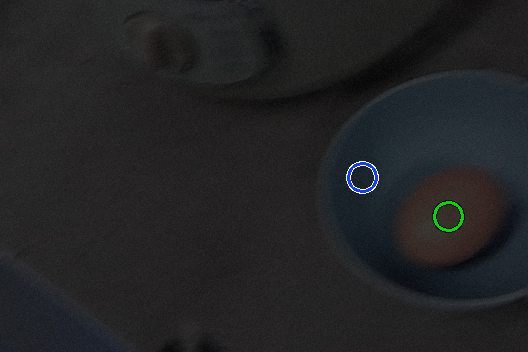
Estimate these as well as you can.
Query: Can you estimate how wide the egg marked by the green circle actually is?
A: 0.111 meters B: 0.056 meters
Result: B
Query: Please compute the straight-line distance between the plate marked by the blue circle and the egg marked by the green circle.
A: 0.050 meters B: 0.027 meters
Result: A
